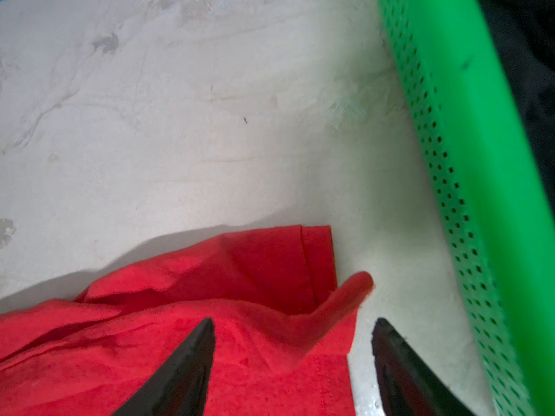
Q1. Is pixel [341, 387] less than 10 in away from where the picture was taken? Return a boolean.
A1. True

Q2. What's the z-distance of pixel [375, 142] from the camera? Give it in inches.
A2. 6.1 in or so.

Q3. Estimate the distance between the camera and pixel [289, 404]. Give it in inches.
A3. I'd estimate 5.9 in.

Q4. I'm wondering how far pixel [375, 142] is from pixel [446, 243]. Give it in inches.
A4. roughly 3.0 in

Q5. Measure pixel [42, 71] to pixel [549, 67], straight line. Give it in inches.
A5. About 13.5 in.

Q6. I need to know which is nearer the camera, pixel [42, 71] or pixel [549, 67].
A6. Pixel [549, 67], it seems.

